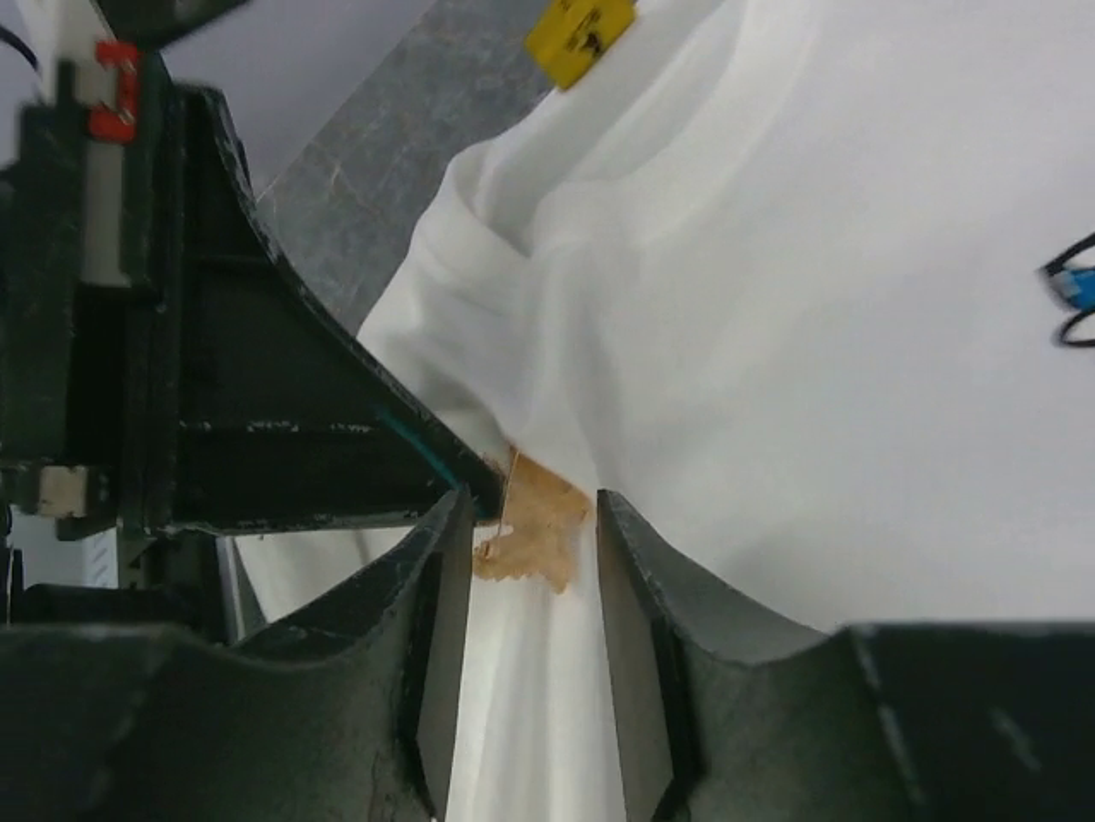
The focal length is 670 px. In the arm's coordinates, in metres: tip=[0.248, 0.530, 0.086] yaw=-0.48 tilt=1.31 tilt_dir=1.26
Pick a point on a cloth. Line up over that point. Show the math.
Cloth: at (731, 286)
Going straight down, the gripper lands at: (654, 554)
Error right in the image ≈ 0.034 m
Error up in the image ≈ 0.080 m
Image right, in the arm's axes = (cos(yaw), sin(yaw)) = (cos(-0.48), sin(-0.48)) = (0.887, -0.462)
Image up, in the arm's axes = (-sin(yaw), cos(yaw)) = (0.462, 0.887)
Move = error right * image right + error up * image up = 0.034 * (0.887, -0.462) + 0.080 * (0.462, 0.887) = (0.067, 0.055) m
Target = tip + move = (0.248, 0.530) + (0.067, 0.055) = (0.315, 0.585) m
Distance to move = sqrt(0.067^2 + 0.055^2) = 0.087 m
Lined up before moving (within 0.02 m)? 0.087 >= 0.02, so no
